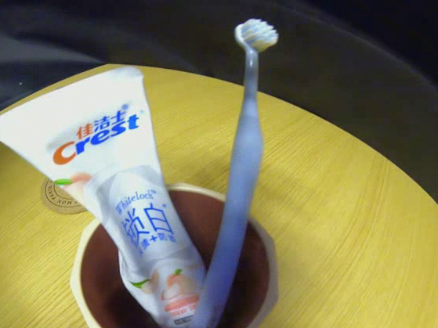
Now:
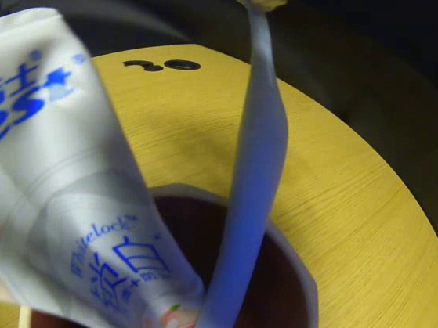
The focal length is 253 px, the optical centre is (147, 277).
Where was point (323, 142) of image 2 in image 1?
[187, 91]
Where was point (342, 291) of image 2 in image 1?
[208, 145]
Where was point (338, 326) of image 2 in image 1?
[211, 160]
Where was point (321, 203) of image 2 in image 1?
[181, 116]
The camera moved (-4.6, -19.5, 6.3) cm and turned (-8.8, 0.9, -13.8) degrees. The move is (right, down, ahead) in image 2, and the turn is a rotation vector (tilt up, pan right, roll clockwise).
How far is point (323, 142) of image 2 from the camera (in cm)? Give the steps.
Match in image 1: (187, 91)
Lens distortion: too large to triangulate
Depth by eye ≈ 18.7 cm
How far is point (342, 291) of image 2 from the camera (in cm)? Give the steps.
Match in image 1: (208, 145)
Lens distortion: too large to triangulate
Depth by eye ≈ 15.4 cm
